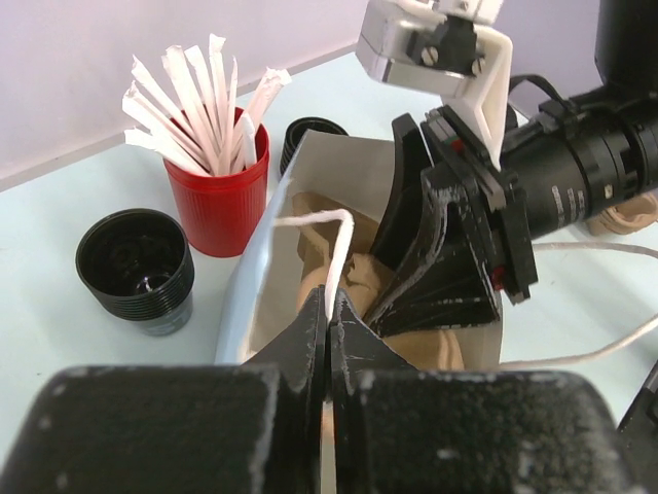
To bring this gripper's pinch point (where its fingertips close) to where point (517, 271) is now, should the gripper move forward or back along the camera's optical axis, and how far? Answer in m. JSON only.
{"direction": "forward", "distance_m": 0.043}

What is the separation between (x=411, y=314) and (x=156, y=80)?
52.6cm

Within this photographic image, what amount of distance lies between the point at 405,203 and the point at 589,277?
20.11 inches

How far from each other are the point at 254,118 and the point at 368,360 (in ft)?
1.244

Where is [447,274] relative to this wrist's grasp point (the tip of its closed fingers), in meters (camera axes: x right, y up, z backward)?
(0.061, 0.005, -0.057)

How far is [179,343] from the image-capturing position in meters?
0.442

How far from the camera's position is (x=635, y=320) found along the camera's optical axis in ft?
1.877

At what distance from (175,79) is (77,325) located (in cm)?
28.0

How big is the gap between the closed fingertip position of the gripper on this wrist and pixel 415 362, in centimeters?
11.0

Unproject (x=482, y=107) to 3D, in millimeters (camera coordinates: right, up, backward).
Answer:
(60, 57, -159)

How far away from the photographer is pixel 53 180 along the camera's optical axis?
51.6cm

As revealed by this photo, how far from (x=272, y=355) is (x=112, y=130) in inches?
23.90

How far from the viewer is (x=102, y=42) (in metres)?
0.477

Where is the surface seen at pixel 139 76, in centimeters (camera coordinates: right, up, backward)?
(-17.4, 15.6, -35.9)

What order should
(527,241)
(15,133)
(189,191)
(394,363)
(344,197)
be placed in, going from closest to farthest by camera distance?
(394,363) → (527,241) → (344,197) → (189,191) → (15,133)

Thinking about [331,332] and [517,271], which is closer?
[331,332]

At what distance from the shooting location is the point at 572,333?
21.30 inches

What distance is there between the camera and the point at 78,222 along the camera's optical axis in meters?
0.493

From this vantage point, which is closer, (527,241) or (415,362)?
(527,241)

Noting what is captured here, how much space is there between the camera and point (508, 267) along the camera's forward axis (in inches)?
7.66

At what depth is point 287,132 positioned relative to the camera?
0.526 m

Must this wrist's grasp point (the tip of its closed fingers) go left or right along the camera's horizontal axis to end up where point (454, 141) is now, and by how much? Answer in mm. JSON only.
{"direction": "right", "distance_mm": 58}

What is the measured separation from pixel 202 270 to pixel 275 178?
173 mm

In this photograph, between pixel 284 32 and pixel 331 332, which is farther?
pixel 284 32

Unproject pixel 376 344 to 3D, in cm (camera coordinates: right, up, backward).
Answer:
(1.0, -2.2, -9.2)

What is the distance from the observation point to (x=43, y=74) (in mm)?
459

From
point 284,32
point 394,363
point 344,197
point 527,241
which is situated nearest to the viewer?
point 394,363
